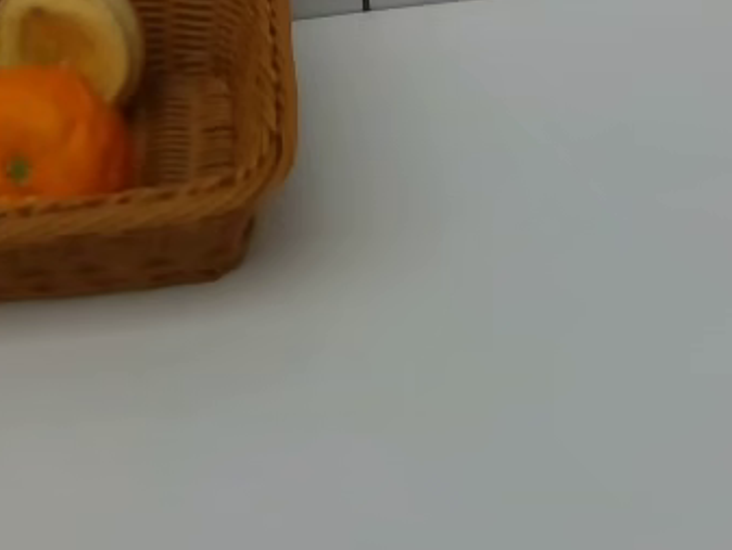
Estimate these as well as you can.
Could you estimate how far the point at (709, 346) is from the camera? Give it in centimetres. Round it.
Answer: The camera is 49 centimetres from the point at (709, 346).
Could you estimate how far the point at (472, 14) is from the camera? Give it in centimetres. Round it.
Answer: The camera is 66 centimetres from the point at (472, 14).
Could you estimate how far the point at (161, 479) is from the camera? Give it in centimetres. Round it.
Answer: The camera is 46 centimetres from the point at (161, 479).
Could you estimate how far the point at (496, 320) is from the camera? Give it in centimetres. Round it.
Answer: The camera is 51 centimetres from the point at (496, 320).
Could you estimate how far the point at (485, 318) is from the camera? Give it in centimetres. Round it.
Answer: The camera is 51 centimetres from the point at (485, 318).
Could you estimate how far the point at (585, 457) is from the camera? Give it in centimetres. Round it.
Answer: The camera is 46 centimetres from the point at (585, 457).
